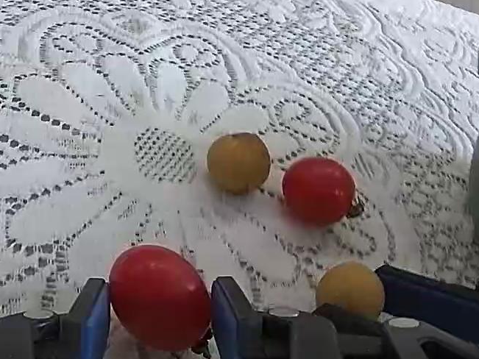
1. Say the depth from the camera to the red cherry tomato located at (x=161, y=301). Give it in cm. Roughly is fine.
14 centimeters.
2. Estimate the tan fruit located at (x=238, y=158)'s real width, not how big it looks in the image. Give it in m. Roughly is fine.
0.03 meters.
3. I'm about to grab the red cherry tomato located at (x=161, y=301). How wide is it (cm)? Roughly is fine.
3 centimeters.
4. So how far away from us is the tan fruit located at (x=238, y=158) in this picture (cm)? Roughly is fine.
22 centimeters.
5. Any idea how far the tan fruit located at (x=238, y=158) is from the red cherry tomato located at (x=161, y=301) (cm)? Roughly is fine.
10 centimeters.
